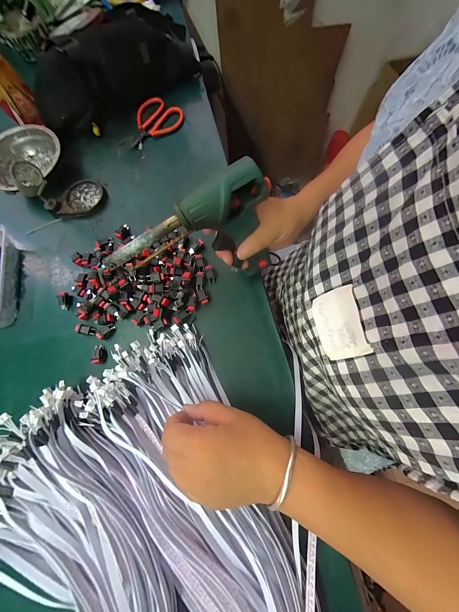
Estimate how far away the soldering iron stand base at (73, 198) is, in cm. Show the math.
Edges: (45, 209), (103, 186)
Real size ≈ 10.4 cm
Size in the image = √((103 − 45)² + (209 − 186)²) = 62 px
Focal length ≈ 220 px
Depth = focal length × real size ÷ size in the image = 220 × 10.4 ÷ 62 = 36.9 cm
